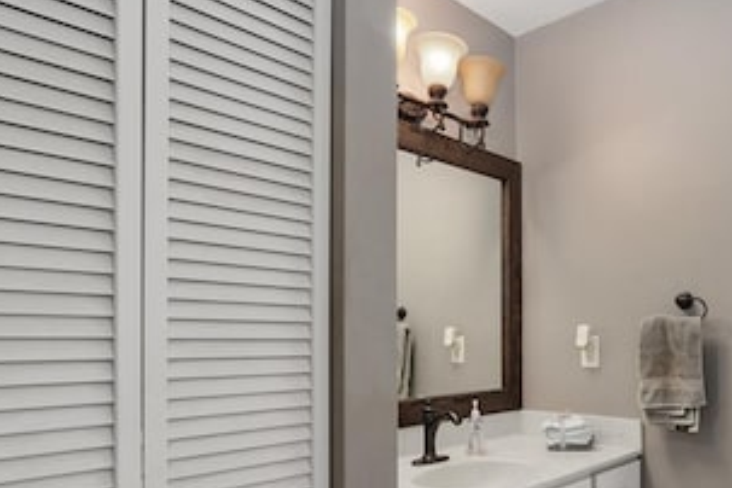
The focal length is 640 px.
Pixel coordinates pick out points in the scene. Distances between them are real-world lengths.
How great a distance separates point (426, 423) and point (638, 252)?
3.26ft

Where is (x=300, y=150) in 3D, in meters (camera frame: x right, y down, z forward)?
(-0.09, -0.15, 1.13)

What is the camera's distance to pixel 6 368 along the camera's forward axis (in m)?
0.85

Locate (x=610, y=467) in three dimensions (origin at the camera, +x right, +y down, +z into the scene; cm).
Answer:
(82, 75, 198)

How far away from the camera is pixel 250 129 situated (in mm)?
1078

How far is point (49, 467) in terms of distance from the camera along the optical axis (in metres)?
0.86

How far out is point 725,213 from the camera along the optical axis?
2.00 meters

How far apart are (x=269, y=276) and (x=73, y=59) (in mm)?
374

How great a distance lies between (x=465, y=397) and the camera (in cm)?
235

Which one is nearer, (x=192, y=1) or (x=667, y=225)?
(x=192, y=1)

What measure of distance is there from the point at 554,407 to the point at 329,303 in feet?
5.45

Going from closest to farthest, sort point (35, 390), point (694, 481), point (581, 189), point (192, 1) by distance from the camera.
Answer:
point (35, 390) < point (192, 1) < point (694, 481) < point (581, 189)

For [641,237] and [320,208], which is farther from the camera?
[641,237]

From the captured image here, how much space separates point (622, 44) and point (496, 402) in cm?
145

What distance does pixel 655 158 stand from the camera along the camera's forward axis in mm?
2231

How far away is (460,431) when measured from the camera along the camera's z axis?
2330 mm

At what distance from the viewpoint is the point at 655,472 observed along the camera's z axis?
209cm

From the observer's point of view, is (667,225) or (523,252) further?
(523,252)

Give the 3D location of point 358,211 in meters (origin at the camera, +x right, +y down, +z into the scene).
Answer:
(0.00, -0.05, 1.14)

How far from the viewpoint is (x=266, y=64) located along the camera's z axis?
1108 mm

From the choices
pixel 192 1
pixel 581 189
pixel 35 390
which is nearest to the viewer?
pixel 35 390

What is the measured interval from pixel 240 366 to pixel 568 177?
185 centimetres

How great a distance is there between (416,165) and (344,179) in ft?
4.11
